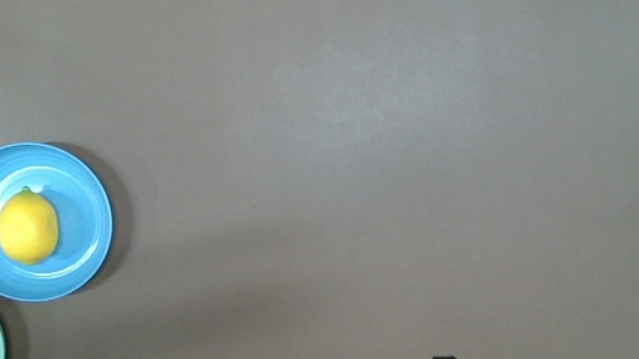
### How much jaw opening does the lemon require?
Roughly 7.7 cm.

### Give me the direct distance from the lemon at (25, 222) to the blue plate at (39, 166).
Roughly 8.0 cm.

